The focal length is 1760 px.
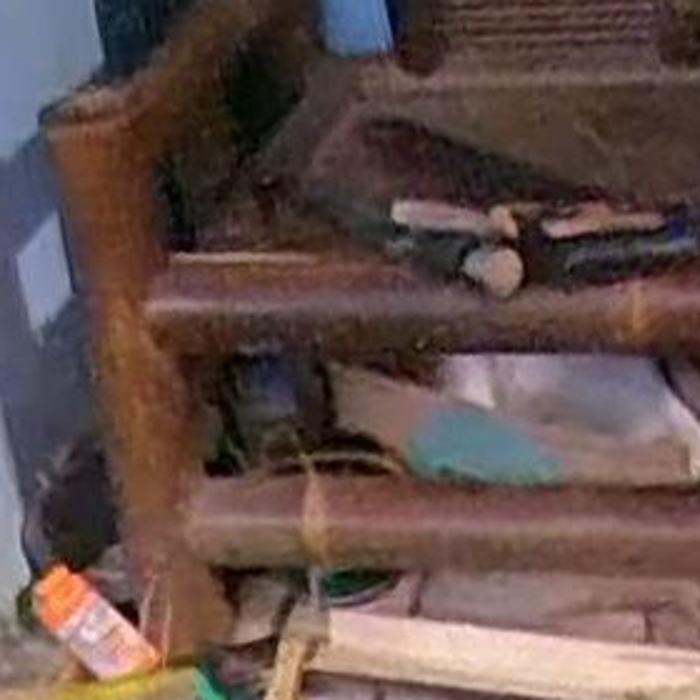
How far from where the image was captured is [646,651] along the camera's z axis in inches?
53.15

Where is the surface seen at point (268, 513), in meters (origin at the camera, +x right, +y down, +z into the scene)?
(-0.064, 0.128, 1.397)

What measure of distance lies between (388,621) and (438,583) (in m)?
0.053

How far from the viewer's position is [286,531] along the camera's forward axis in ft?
4.572

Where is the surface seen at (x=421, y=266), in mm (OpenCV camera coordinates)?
(49, -58, 1212)

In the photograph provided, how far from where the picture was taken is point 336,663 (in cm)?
138.5

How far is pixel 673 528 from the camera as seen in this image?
1.286m

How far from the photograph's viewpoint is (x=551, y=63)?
1.537m

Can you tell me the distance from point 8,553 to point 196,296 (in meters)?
0.282

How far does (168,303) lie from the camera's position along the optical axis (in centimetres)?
126.7

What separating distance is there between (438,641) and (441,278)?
343 mm

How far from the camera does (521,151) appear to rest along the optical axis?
1.578m

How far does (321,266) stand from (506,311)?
15.0cm

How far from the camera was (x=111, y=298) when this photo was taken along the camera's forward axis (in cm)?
130.3

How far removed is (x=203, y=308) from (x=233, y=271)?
1.45 inches

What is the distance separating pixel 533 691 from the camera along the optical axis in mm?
1349

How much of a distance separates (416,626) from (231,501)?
0.180 metres

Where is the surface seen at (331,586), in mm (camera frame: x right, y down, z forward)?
(-15, 191, 1445)
